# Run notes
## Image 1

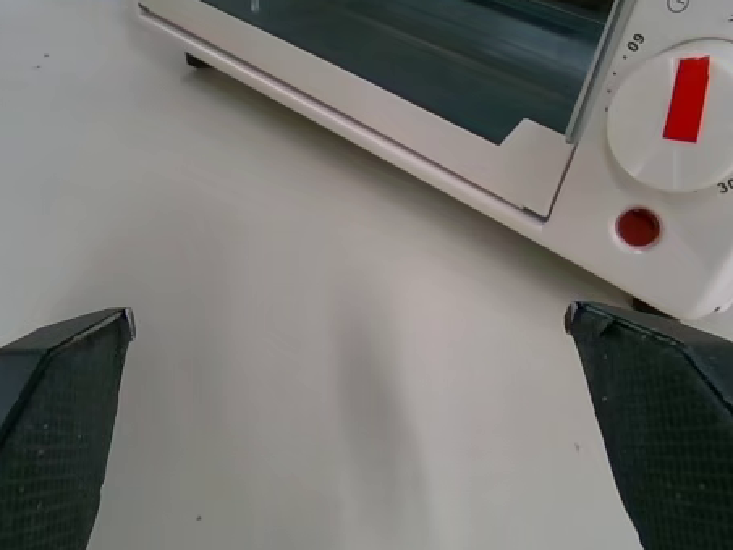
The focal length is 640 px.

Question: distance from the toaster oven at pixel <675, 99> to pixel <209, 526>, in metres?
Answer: around 0.172m

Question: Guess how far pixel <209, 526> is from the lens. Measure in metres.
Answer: around 0.158m

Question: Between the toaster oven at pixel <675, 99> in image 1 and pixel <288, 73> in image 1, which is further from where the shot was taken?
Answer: pixel <288, 73> in image 1

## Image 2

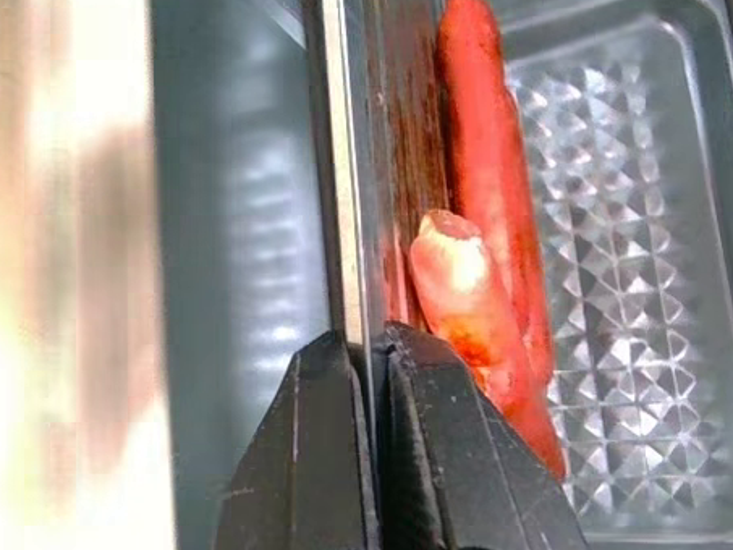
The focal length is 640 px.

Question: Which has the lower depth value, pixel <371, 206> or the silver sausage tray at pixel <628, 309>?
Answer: pixel <371, 206>

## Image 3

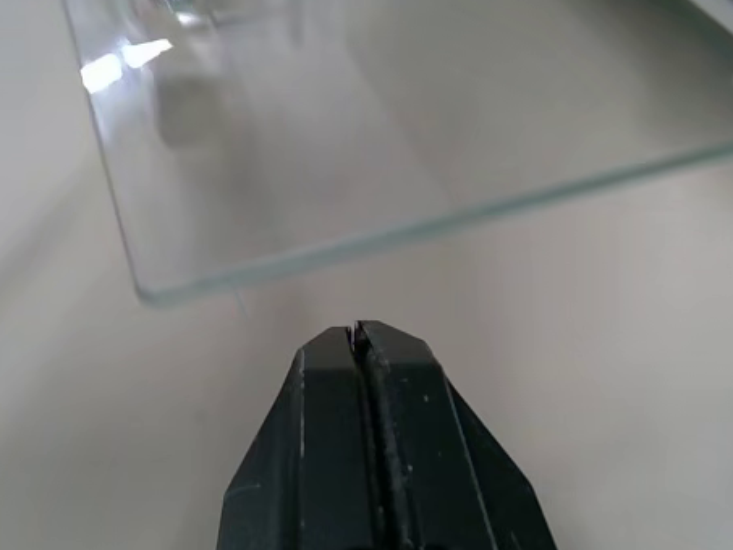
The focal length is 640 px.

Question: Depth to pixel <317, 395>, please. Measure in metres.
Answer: around 0.071m

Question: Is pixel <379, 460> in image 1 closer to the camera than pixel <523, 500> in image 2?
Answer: no

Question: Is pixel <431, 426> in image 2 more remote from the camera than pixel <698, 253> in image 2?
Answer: no

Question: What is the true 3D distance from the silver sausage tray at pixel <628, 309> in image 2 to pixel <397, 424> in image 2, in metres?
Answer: around 0.238m

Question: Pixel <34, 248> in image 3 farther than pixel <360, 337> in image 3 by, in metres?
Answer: around 0.049m

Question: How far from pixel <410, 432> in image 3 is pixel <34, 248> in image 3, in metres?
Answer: around 0.107m

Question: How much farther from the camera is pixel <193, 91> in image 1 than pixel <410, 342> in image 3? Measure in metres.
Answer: 0.269m

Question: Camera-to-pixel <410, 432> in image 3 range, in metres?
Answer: around 0.066m

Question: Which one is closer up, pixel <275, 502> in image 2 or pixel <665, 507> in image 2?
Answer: pixel <275, 502> in image 2

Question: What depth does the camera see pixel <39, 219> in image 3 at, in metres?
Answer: around 0.141m

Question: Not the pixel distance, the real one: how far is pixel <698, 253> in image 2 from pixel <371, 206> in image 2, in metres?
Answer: around 0.232m

